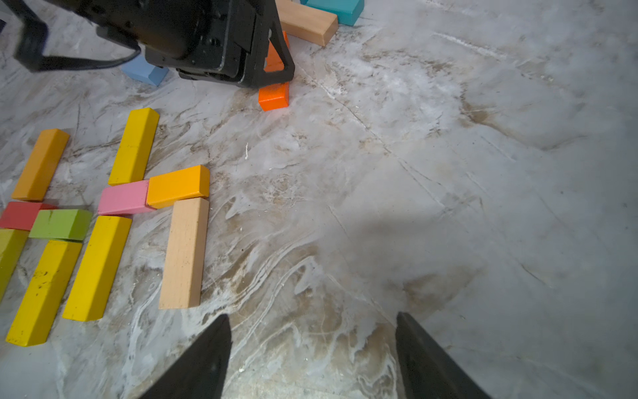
For a straight-on approach to the light blue block near (138, 69), what lateral and vertical repositioning does the gripper need first? In mm, please. Count left and down as positive. -> (233, -97)
How far does the TCP still need to travel forward to reach the level of the light blue block near (138, 69)? In mm, please. -> 266
